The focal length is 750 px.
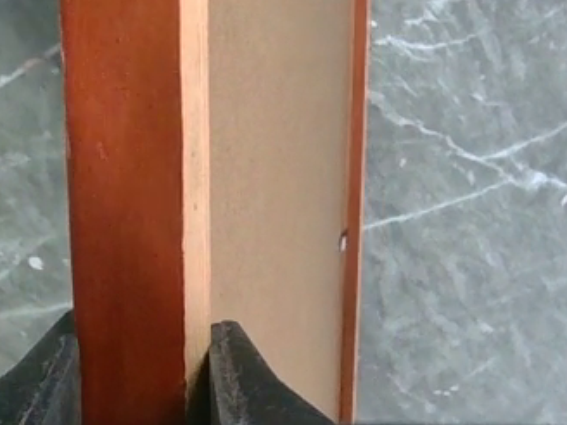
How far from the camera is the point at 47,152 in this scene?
0.363 meters

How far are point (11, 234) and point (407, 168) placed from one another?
23.9 cm

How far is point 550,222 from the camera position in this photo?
535 millimetres

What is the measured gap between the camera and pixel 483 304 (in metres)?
0.521

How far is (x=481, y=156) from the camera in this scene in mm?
495

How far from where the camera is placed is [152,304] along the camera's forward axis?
11.6cm

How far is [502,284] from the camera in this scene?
0.525 metres

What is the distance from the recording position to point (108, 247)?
0.377 ft

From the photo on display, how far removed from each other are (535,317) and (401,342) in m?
0.112

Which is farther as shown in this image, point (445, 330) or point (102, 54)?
point (445, 330)

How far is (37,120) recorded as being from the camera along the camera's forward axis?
35.7 centimetres

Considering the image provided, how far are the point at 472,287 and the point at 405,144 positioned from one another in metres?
0.114

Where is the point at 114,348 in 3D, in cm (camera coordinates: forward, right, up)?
(11.8, -2.7, -2.2)

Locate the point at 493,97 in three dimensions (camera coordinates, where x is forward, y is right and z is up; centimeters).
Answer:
(49.1, 12.9, 7.1)

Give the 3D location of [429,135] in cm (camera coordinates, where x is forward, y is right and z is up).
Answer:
(47.4, 8.7, 4.6)

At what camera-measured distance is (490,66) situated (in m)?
0.485

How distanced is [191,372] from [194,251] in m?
0.020

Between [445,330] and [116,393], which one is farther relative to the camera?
[445,330]

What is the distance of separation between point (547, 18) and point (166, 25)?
0.442 m

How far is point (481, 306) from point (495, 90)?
0.142 meters
